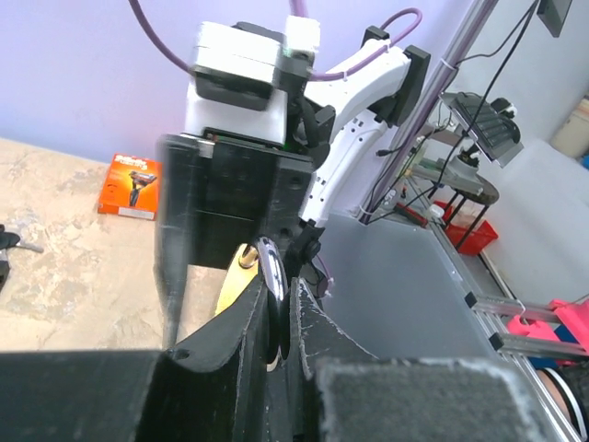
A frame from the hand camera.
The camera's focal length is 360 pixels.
How far into the scene is point 509,246, counting from the camera?
Answer:
About 2583 millimeters
Compute the depth of point 220,195 in camera coordinates.
Answer:
About 214 millimeters
I need to know if point 520,239 is closer than 5000 millimeters to the camera.
Answer:
Yep
Report the point-to-point distance between point 493,160 and point 509,246.
Answer:
About 2219 millimeters
Give the 3D distance separating point 329,296 and point 520,239.
Answer:
About 2375 millimeters
Given point 297,194 and point 493,160, return the one closer to the camera.
Answer:
Point 297,194
